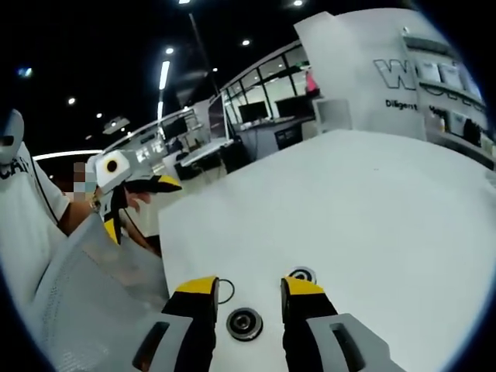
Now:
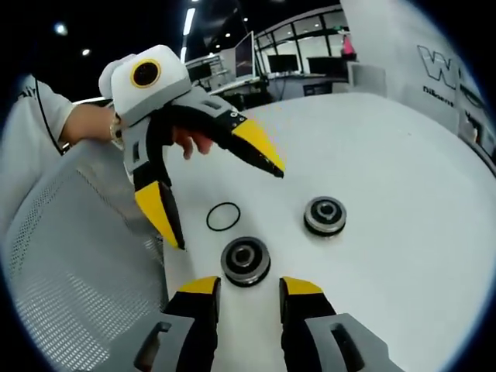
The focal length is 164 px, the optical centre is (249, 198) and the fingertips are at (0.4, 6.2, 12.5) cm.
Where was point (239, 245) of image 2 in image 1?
[237, 315]
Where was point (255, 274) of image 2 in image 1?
[252, 332]
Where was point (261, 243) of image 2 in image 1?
[254, 312]
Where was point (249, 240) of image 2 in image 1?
[245, 310]
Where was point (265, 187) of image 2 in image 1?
[250, 256]
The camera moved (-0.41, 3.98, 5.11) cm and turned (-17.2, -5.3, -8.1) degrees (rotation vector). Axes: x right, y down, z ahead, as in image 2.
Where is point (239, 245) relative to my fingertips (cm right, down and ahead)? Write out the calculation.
In image 1: (237, 315)
Lens distortion: too large to triangulate
Depth by eye ≈ 13.7 cm
Right of the camera = (x - centre x) · depth / focal length = (239 - 249) · 13.7 / 164 = -0.8 cm
Down from the camera = (y - centre y) · depth / focal length = (245 - 198) · 13.7 / 164 = 3.9 cm
From the fingertips = (right, down, depth) - fingertips = (-0.8, 3.9, 13.7) - (0.4, 6.2, 12.5) = (-1.2, -2.3, 1.2) cm
If I closed now, would that point be between the fingertips? no
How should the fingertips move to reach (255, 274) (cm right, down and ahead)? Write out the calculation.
In image 1: (252, 332)
Lens distortion: too large to triangulate
Depth by eye ≈ 11.7 cm
Right of the camera ≈ 0.4 cm
Down from the camera ≈ 5.9 cm
From the fingertips = (right, down, depth) - fingertips = (0.4, 5.9, 11.7) - (0.4, 6.2, 12.5) = (0.0, -0.3, -0.8) cm
If I closed now, would that point be between the fingertips? yes
